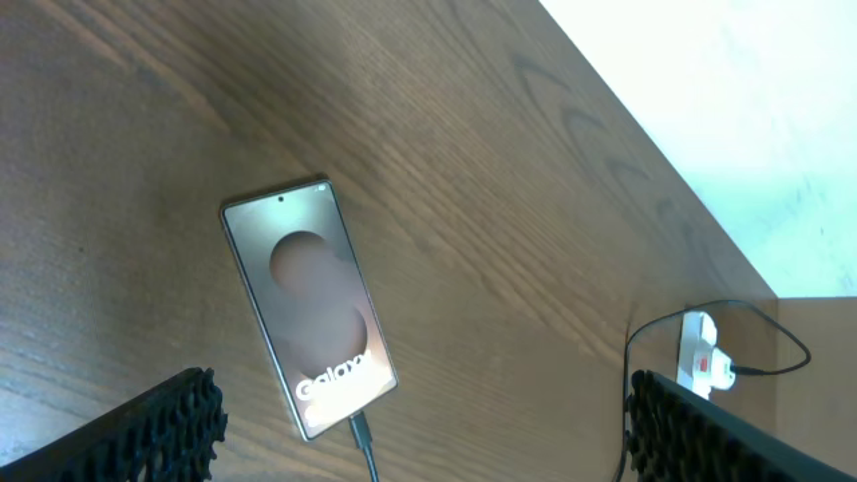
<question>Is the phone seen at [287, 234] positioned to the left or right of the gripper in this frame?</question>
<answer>Left.</answer>
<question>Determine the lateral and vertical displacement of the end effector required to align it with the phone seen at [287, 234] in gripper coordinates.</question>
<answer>Left: 0.095 meters and down: 0.050 meters.</answer>
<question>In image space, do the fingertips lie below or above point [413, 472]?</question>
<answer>Above.</answer>
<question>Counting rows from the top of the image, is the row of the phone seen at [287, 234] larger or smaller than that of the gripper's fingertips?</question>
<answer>Smaller.</answer>
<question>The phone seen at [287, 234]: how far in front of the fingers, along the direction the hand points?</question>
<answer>0.189 meters.</answer>
